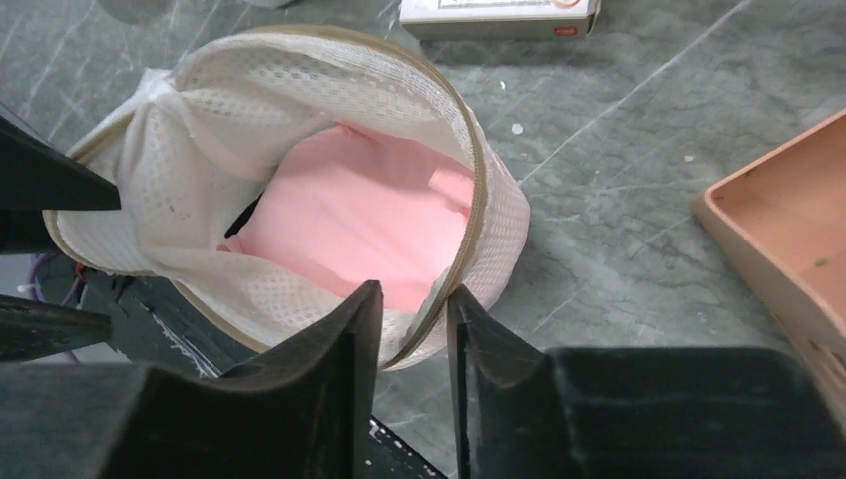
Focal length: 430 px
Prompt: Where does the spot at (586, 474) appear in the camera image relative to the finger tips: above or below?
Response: below

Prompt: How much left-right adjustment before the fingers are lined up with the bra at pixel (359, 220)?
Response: left 3.1 centimeters

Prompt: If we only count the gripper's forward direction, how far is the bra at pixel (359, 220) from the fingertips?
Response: 6.8 centimeters

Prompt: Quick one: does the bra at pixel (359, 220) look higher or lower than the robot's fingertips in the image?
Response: higher

